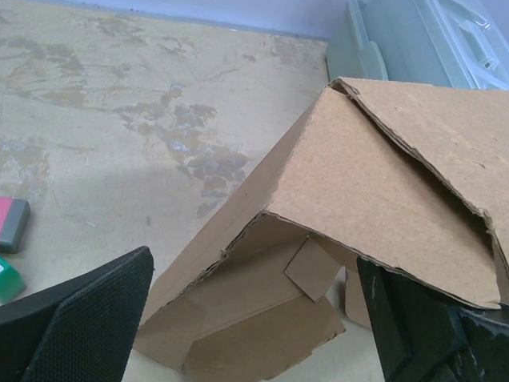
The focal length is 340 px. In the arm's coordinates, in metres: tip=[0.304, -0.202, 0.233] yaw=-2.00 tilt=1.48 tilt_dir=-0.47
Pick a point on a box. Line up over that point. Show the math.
Box: pixel (482, 230)
Spot straight below the gripper: (260, 249)
Gap right in the picture ≈ 0.038 m
Gap up in the picture ≈ -0.019 m, ignoring height (the point only appears above the landing spot because of the viewpoint)
Picture right, in the arm's axes = (cos(yaw), sin(yaw)) = (cos(-2.00), sin(-2.00)) = (-0.416, -0.909)
Picture up, in the arm's axes = (-sin(yaw), cos(yaw)) = (0.909, -0.416)
Move = gap right * picture right + gap up * picture up = 0.038 * (-0.416, -0.909) + (-0.019) * (0.909, -0.416) = (-0.033, -0.027) m
Goal = tip + move = (0.304, -0.202) + (-0.033, -0.027) = (0.271, -0.229) m
Distance to move = sqrt((-0.033)^2 + (-0.027)^2) = 0.043 m
Lined up already (within 0.02 m)? 0.043 >= 0.02, so no
